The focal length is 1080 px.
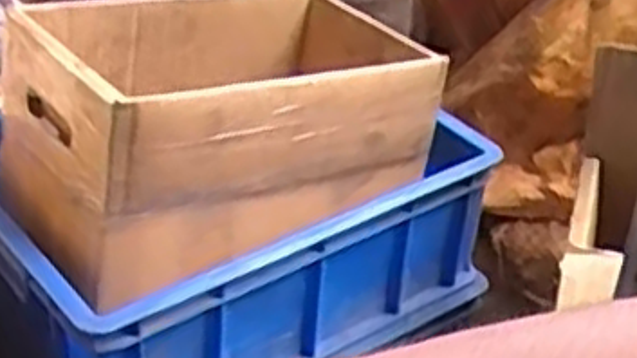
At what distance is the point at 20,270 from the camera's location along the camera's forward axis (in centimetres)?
81.3

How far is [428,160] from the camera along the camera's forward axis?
3.213 ft

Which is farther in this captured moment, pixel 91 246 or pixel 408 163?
pixel 408 163

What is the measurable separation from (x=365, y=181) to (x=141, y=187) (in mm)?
210

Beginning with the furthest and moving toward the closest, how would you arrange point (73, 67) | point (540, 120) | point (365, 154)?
point (540, 120), point (365, 154), point (73, 67)

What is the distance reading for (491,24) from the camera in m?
1.195

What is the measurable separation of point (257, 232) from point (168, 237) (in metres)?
0.073

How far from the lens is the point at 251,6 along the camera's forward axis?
3.248ft

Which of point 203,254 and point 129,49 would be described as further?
point 129,49

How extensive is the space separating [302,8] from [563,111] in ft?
0.981

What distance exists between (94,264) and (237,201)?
11.4 cm

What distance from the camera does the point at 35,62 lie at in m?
0.859

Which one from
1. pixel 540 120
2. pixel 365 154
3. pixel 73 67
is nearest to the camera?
pixel 73 67

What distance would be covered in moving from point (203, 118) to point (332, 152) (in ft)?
0.443

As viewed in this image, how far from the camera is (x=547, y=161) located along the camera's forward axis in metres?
1.171

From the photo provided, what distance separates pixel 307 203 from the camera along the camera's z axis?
0.876 meters

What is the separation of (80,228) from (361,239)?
0.217m

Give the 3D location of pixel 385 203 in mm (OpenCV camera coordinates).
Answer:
(53, 19, 856)

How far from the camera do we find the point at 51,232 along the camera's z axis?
2.706 ft

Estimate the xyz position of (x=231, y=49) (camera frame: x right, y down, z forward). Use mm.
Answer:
(-81, -121, 1019)

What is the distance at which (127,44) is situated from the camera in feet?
3.078

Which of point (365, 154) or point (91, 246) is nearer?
point (91, 246)

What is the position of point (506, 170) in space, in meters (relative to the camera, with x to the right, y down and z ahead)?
(0.206, -0.009, 1.177)
